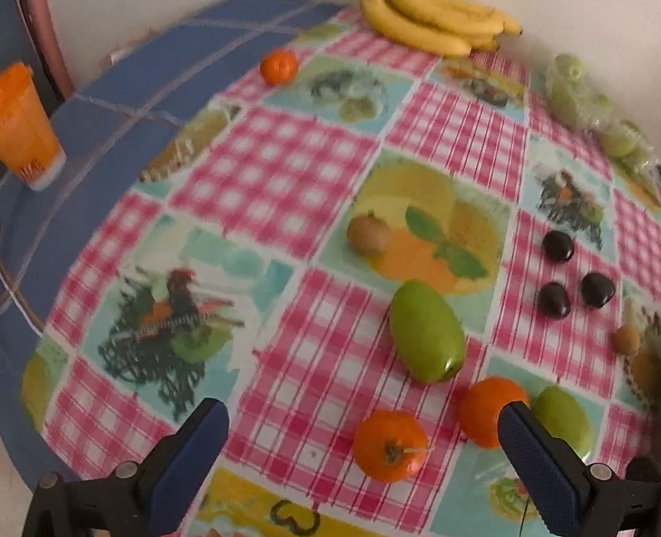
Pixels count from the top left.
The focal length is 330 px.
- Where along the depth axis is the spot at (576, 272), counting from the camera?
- Its depth is about 206 millimeters.
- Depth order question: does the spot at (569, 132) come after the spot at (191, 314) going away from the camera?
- Yes.
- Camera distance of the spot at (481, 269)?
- The camera is 202 millimeters from the spot at (481, 269).
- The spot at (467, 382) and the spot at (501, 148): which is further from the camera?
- The more distant is the spot at (501, 148).
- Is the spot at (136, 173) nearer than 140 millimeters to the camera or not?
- No.
